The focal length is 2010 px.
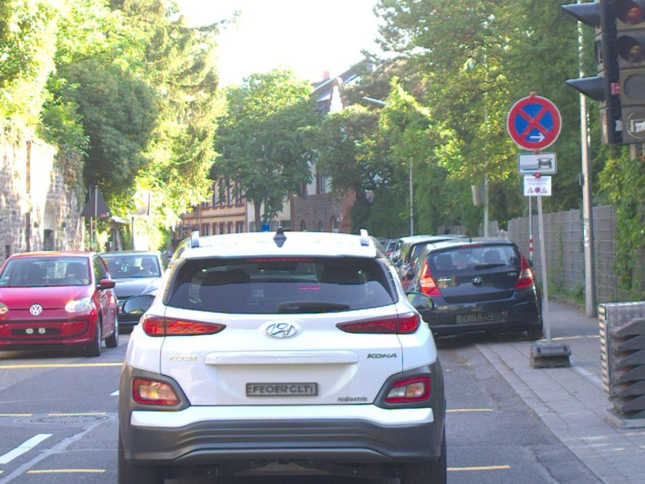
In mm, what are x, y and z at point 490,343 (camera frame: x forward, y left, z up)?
(27959, -2321, -1396)

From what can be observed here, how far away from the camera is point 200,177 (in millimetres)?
79091

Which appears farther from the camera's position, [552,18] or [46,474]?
[552,18]

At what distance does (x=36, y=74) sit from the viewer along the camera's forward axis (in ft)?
133

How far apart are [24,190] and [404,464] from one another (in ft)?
103

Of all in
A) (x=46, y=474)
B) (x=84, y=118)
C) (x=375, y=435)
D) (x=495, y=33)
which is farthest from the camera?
(x=495, y=33)

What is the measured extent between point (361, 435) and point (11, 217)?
30.1 m

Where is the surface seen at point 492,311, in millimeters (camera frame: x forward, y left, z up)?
(27299, -2294, -928)

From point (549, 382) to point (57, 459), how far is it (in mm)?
7535

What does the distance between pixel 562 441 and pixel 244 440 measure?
5066mm

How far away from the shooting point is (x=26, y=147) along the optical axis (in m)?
41.2

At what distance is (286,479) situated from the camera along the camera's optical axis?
11.2 metres

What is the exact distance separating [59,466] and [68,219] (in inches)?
1330

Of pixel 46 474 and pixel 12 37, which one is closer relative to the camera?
pixel 46 474

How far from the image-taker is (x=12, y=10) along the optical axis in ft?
130

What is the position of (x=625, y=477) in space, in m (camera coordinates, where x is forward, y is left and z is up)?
(12.40, -1.86, -1.43)

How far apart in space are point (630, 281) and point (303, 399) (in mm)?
24555

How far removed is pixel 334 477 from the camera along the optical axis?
10778 millimetres

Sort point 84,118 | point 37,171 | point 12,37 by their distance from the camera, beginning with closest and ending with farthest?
point 12,37 → point 37,171 → point 84,118

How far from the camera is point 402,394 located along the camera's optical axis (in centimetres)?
1038

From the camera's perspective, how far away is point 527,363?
76.8 ft

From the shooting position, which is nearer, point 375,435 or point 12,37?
point 375,435

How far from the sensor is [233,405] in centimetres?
1030
